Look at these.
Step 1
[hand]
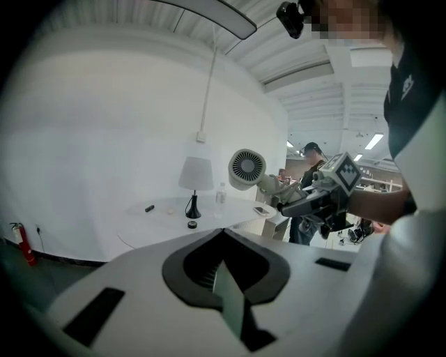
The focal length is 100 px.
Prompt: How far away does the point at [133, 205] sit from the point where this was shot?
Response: Around 70.6 cm.

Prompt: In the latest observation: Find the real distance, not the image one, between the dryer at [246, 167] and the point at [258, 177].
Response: About 2.8 cm.

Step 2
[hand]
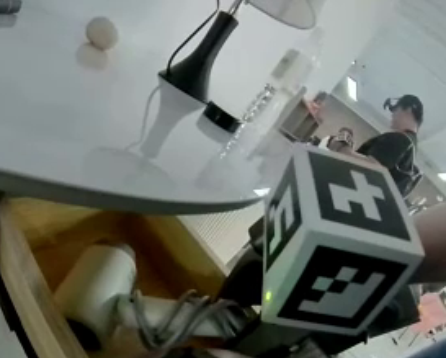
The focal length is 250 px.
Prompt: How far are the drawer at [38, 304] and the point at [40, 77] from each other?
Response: Around 15.7 cm, point to point.

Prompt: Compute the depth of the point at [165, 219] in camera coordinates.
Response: Approximately 34.8 cm.

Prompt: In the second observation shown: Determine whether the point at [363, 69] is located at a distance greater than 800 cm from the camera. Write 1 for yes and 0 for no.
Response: 0

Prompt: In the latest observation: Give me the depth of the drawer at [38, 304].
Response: It's roughly 13.1 cm from the lens.

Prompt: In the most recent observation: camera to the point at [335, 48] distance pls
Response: Close to 172.6 cm.

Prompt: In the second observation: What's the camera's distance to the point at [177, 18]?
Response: That's 70.3 cm.

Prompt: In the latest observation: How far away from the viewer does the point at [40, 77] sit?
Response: Its depth is about 13.0 cm.

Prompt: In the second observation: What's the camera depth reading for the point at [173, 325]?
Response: About 18.7 cm from the camera.

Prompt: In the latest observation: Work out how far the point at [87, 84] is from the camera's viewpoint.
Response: It's roughly 16.7 cm from the lens.

